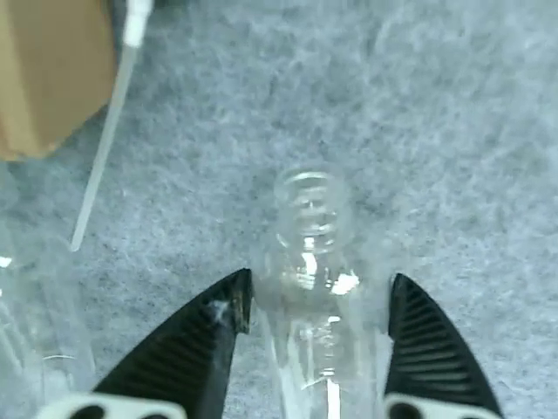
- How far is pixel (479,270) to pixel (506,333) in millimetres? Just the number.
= 36
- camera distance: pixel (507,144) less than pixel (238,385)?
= yes
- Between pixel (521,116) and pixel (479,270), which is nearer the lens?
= pixel (521,116)
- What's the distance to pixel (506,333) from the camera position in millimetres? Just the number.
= 151
